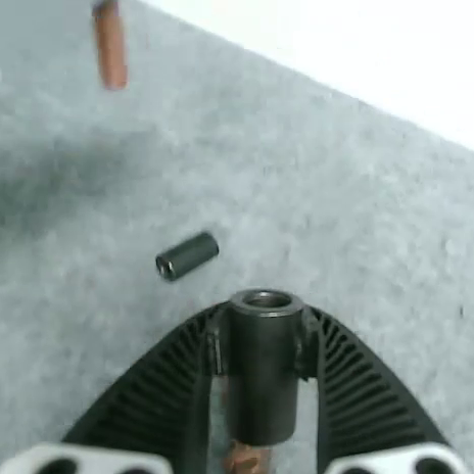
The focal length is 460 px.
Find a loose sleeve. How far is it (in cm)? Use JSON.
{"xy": [187, 255], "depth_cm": 26.2}
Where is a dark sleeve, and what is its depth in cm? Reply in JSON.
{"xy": [259, 377], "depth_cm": 11.4}
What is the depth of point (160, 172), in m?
0.34
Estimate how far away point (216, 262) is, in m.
0.28
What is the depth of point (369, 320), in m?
0.26
